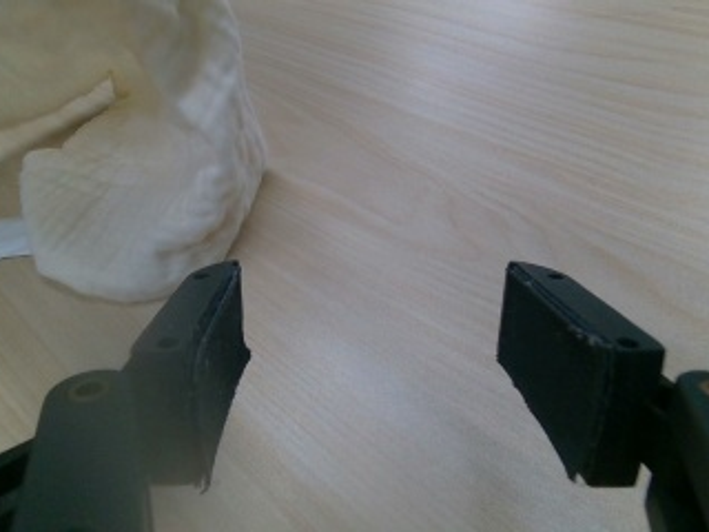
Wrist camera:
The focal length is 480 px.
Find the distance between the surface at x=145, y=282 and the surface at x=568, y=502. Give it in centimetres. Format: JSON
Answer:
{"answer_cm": 16.1}
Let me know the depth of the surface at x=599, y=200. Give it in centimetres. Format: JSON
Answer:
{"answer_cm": 18.6}
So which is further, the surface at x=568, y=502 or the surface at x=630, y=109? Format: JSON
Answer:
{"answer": "surface at x=630, y=109"}
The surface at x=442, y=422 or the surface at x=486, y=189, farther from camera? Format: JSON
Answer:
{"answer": "surface at x=486, y=189"}
